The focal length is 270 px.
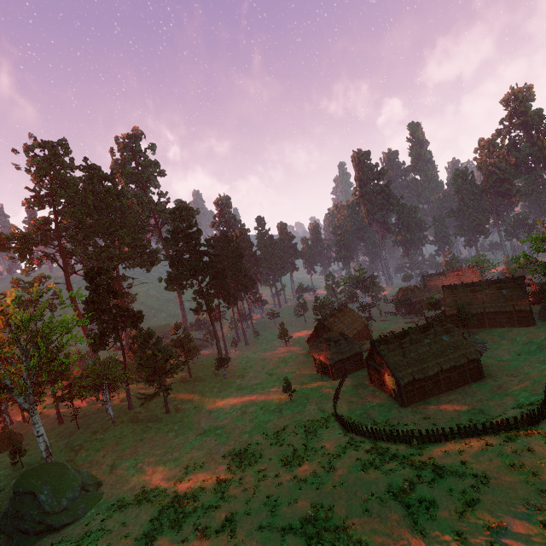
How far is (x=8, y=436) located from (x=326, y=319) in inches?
2058

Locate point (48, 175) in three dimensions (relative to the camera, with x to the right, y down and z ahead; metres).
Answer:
(-47.84, -20.79, 58.09)

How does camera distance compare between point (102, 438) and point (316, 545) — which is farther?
point (102, 438)

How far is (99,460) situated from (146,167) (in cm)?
6729

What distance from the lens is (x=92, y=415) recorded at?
46031mm

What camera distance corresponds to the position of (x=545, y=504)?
17.1m

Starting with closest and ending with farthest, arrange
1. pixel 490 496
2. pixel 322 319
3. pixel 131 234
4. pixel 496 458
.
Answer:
1. pixel 490 496
2. pixel 496 458
3. pixel 322 319
4. pixel 131 234

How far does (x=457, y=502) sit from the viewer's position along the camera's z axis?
1823 centimetres

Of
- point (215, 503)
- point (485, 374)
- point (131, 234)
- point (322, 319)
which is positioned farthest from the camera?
point (131, 234)

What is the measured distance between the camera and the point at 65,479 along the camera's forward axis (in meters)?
29.3

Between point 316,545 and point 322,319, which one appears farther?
point 322,319

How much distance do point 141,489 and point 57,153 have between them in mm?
62931

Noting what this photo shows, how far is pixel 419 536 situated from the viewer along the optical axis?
17.3 meters

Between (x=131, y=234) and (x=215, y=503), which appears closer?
(x=215, y=503)

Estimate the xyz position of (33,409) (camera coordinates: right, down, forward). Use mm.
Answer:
(-27845, 15932, 31766)

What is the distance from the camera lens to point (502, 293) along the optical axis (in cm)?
4881

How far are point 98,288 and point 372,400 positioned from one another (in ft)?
142

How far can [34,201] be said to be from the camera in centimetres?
5616

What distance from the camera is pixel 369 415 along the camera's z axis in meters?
34.6

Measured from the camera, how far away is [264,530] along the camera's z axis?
21.2 metres

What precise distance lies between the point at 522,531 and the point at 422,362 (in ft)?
68.1

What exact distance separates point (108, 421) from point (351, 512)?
124 feet

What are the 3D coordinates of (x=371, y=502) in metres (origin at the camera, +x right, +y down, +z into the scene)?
(7.34, 17.12, 20.33)
